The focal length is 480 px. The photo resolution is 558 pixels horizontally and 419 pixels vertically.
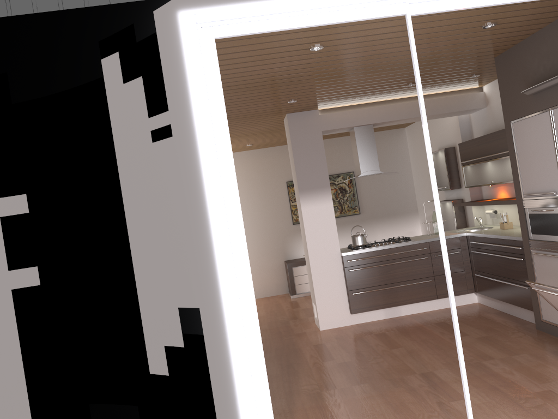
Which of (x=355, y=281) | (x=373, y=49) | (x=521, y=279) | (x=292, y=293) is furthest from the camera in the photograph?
(x=292, y=293)

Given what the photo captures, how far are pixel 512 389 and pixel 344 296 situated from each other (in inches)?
104

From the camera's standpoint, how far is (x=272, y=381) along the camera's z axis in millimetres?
4449

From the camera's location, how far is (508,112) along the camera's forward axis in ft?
15.3

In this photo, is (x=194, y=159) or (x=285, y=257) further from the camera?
(x=285, y=257)

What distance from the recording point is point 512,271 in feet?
16.8

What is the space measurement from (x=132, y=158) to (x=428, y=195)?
22.8 feet

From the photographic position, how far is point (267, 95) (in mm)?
4858

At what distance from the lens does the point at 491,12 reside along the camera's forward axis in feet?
11.2

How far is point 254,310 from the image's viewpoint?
2.48 metres

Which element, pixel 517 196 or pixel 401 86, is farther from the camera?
pixel 401 86

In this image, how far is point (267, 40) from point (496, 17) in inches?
67.4

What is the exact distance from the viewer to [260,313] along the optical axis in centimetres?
747

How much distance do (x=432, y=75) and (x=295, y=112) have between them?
168cm

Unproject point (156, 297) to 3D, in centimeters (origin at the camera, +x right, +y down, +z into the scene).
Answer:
(-61, 44, 242)

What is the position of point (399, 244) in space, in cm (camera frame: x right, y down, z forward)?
(149, 43, 597)

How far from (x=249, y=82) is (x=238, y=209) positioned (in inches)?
82.9

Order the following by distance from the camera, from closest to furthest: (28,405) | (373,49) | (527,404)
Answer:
(28,405)
(527,404)
(373,49)

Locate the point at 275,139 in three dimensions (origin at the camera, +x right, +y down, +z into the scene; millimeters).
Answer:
(-58, -1155, 7972)

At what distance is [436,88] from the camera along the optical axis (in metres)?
5.80

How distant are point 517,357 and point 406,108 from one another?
127 inches

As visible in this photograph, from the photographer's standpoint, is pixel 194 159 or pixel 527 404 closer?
pixel 194 159

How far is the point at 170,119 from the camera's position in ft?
7.98
